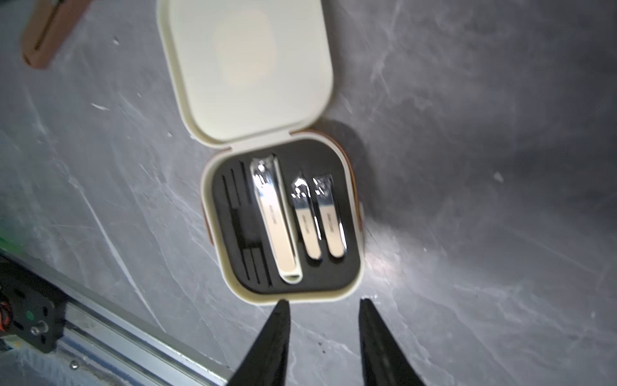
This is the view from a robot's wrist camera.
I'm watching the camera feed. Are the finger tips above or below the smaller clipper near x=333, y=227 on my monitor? below
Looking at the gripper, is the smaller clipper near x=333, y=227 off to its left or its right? right
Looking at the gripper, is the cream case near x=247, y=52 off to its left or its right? left
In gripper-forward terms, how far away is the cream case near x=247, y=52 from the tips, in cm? 10.5
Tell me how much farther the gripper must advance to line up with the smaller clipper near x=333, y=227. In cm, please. 5.2
